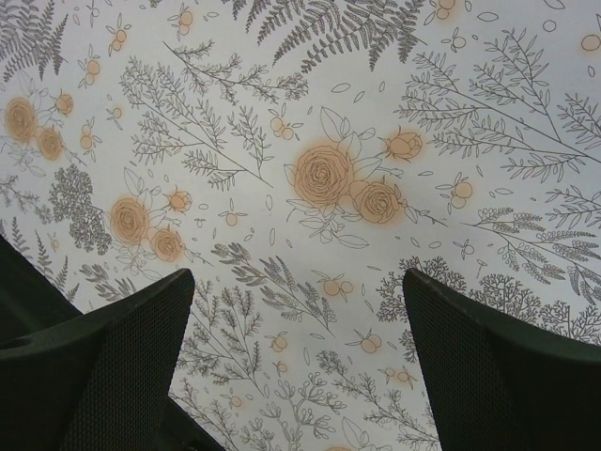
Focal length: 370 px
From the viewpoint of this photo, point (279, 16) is 24 centimeters away.
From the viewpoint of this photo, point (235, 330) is 29 centimeters away.
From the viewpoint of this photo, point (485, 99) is 21 centimeters away.
